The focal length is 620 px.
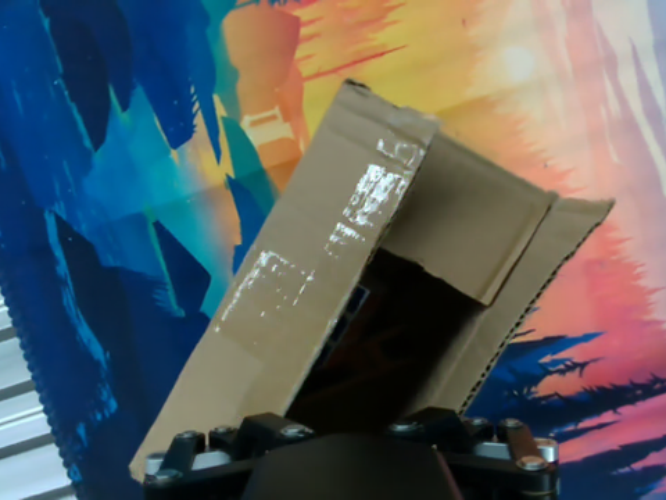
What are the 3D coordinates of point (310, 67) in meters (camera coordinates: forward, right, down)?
(0.419, -0.015, -0.121)

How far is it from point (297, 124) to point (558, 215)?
0.205 meters

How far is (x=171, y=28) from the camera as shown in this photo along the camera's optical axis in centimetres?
42.5

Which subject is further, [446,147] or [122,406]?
[122,406]

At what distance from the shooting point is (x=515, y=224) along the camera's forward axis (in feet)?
0.897

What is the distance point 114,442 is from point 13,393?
0.263ft

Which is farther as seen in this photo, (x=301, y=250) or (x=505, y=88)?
(x=505, y=88)

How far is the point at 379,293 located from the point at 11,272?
258 mm

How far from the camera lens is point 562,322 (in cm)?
41.3

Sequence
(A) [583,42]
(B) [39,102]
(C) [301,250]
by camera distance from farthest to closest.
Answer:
(B) [39,102] → (A) [583,42] → (C) [301,250]

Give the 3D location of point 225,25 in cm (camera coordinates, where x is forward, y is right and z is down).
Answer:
(42.2, -7.1, -14.9)

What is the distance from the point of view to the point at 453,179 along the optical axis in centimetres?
27.5

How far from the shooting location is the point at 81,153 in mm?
436

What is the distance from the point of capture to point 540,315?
1.359 ft

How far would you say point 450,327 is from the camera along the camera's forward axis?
39.6 cm

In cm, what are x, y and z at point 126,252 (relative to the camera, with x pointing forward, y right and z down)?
(43.8, -14.2, 0.2)

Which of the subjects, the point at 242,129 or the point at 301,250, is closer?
the point at 301,250

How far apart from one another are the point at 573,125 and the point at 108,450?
0.387m

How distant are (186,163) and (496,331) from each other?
0.815ft

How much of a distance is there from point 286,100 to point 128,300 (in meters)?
0.175

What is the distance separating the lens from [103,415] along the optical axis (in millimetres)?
446

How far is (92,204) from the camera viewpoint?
438 mm

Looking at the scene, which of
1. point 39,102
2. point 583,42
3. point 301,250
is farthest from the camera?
point 39,102
